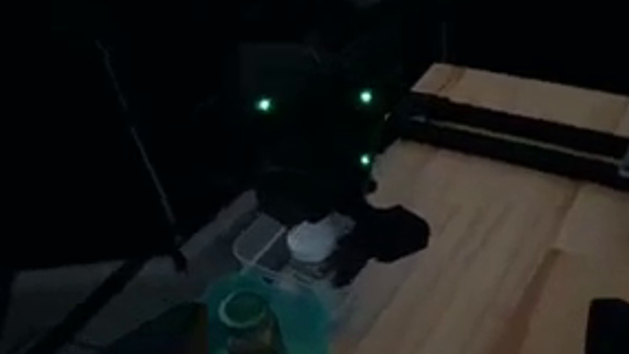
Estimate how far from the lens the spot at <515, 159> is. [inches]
~33.8 inches

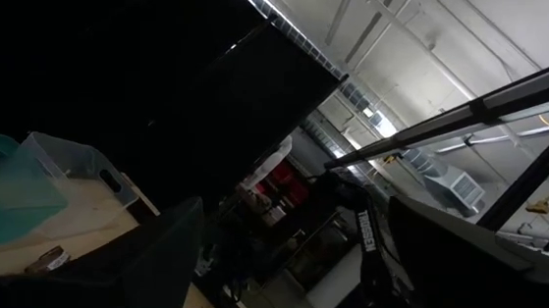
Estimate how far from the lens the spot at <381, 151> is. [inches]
~134.8 inches

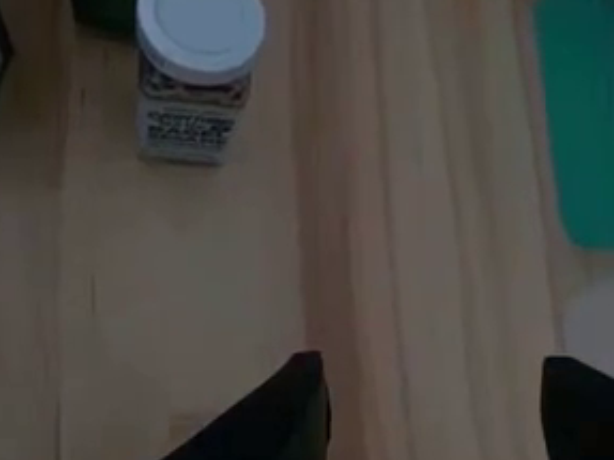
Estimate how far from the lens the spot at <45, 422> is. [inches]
~12.2 inches

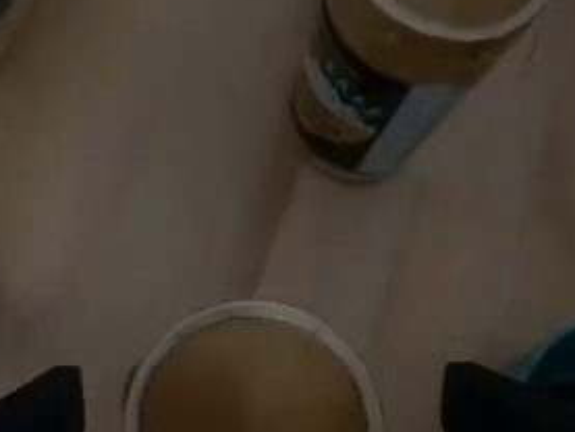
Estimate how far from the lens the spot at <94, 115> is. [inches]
~11.1 inches

